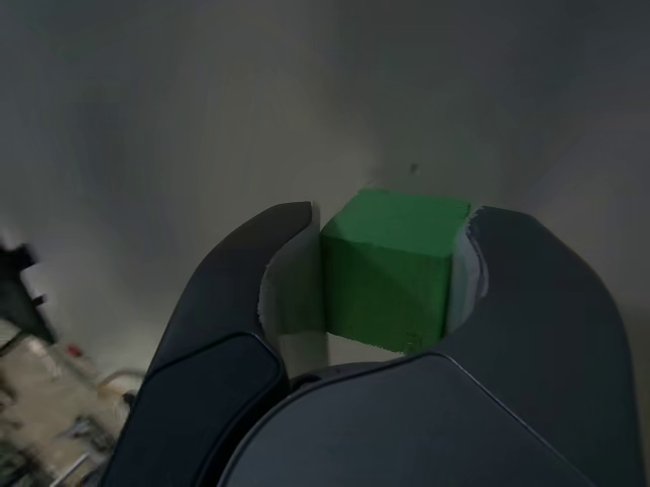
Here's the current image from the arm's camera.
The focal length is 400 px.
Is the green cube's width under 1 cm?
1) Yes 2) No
2
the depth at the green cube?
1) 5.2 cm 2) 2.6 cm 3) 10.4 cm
3
